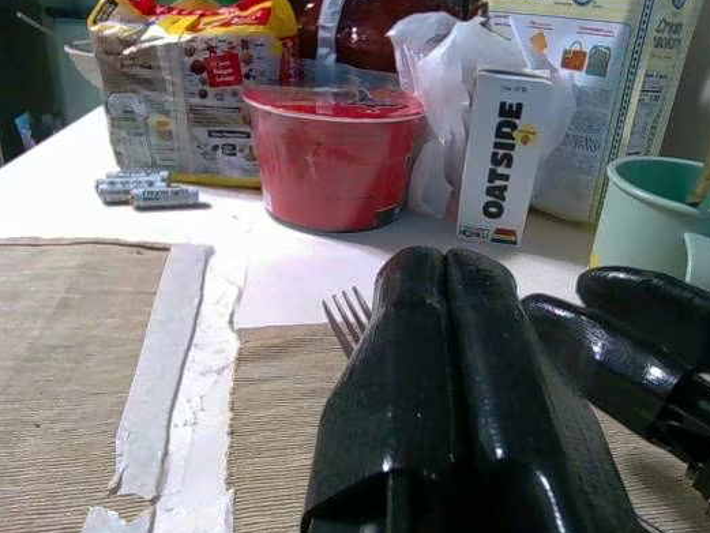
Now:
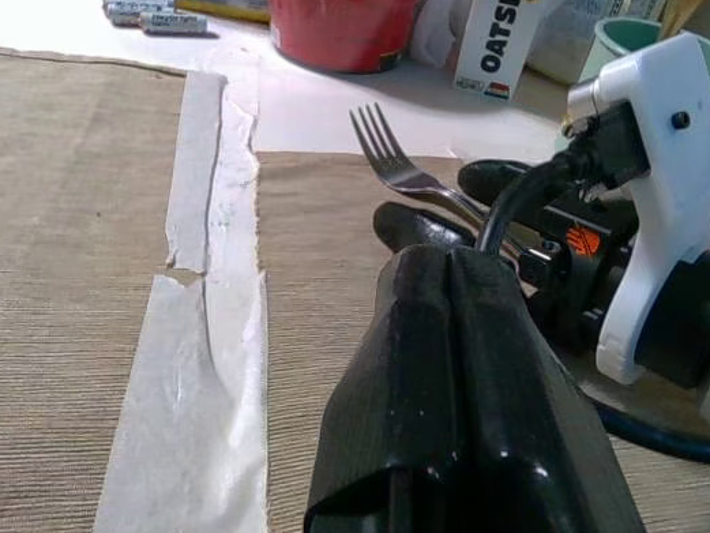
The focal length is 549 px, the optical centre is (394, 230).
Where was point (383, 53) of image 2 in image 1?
[379, 209]
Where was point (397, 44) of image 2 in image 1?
[393, 198]
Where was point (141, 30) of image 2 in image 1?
[131, 206]
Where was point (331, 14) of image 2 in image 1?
[322, 175]
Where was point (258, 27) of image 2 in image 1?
[251, 193]
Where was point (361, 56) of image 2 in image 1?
[356, 213]
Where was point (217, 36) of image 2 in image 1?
[209, 205]
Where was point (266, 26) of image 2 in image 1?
[259, 192]
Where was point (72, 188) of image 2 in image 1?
[14, 394]
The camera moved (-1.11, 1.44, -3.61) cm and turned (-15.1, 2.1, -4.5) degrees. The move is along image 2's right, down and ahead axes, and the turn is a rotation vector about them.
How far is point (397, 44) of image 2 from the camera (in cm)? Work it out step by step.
Same point in image 1: (393, 198)
Lens distortion: small
Without the rotation = (393, 198) rotated by (15.1, -2.1, 4.5) degrees = (381, 46)
Parallax in x = 381 - 397 = -16 px
Pixels from centre = 381 - 394 = -13 px
Depth = (focal length × move right - pixels from centre × move ahead) / parallax = (549 × (-1.11) - (-13) × (-3.61)) / (-16) = (-609.39 - 46.93) / (-16) = -656.32 / (-16) = 41.0 cm
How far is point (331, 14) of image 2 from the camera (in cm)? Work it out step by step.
Same point in image 1: (322, 175)
Lens distortion: small
Without the rotation = (322, 175) rotated by (15.1, -2.1, 4.5) degrees = (307, 14)
Parallax in x = 307 - 331 = -24 px
Pixels from centre = 307 - 394 = -87 px
Depth = (focal length × move right - pixels from centre × move ahead) / parallax = (549 × (-1.11) - (-87) × (-3.61)) / (-24) = (-609.39 - 314.07) / (-24) = -923.46 / (-24) = 38.5 cm
